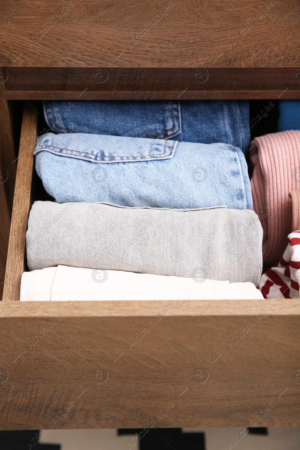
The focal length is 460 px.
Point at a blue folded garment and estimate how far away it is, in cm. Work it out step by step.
Pixel: (142, 172)
Endpoints: (36, 163), (248, 181)
Apparent size = √((248 - 36)² + (181 - 163)²) = 213 px
True size ≈ 23.8 cm
Distance = focal length · true size / apparent size = 460 · 23.8 / 213 = 51.4 cm
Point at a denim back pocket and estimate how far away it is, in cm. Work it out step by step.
Pixel: (105, 147)
Endpoints: (37, 143), (174, 150)
Apparent size = √((174 - 37)² + (150 - 143)²) = 137 px
True size ≈ 15.7 cm
Distance = focal length · true size / apparent size = 460 · 15.7 / 137 = 52.7 cm
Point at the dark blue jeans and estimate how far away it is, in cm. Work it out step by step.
Pixel: (155, 119)
Endpoints: (45, 114), (247, 123)
Apparent size = √((247 - 45)² + (123 - 114)²) = 202 px
True size ≈ 23.9 cm
Distance = focal length · true size / apparent size = 460 · 23.9 / 202 = 54.4 cm
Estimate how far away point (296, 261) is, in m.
0.457
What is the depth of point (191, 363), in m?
0.404
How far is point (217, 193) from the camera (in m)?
0.512
